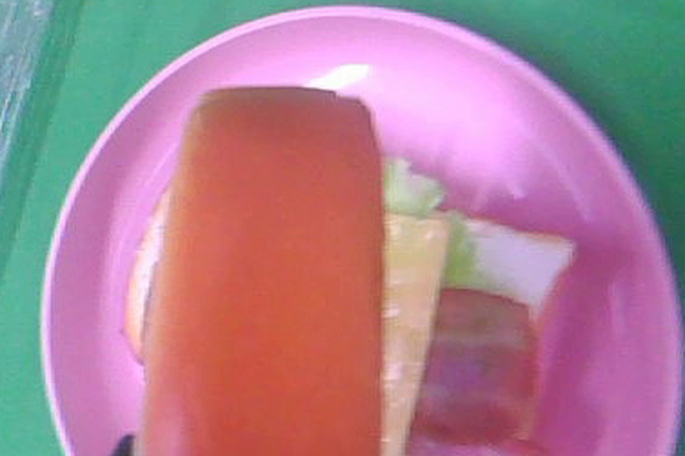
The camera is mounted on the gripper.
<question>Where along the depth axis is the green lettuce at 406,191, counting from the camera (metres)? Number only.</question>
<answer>0.283</answer>
